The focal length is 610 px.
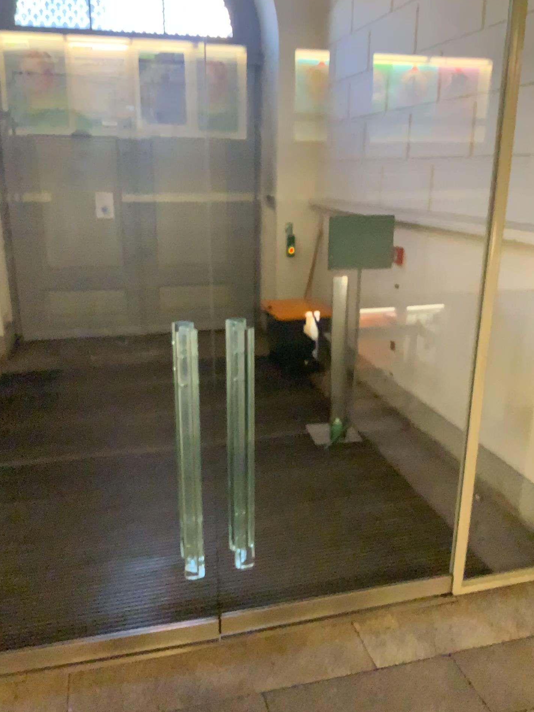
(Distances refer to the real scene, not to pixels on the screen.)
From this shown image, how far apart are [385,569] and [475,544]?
621 mm

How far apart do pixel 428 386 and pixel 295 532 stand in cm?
179

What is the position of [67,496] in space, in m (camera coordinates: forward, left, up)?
(4.13, 1.36, -0.95)

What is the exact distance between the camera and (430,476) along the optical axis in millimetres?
4374

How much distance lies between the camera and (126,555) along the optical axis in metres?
3.52

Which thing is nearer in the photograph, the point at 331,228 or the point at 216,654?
the point at 216,654

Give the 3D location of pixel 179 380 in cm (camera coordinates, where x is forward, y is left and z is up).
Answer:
(262, 38, -11)

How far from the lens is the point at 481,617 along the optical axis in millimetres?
3037

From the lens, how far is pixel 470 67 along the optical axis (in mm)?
4073

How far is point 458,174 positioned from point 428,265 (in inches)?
30.4

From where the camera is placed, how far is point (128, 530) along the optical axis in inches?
148

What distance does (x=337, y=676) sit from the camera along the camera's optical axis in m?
2.70

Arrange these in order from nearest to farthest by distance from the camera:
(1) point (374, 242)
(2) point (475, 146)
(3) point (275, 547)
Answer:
(3) point (275, 547) → (2) point (475, 146) → (1) point (374, 242)

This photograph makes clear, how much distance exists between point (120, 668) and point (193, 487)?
2.88 feet

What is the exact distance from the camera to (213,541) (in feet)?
9.27

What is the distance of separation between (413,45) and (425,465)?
3.27m

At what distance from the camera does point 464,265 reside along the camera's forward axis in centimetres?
427

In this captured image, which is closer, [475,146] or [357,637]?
[357,637]

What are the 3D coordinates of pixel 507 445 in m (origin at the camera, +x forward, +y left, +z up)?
(3.97, -1.57, -0.59)

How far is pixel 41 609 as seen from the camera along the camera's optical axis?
10.1 feet

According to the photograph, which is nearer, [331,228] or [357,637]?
[357,637]

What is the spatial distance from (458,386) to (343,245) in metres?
1.37

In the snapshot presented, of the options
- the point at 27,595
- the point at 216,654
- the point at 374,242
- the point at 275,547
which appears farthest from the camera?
the point at 374,242
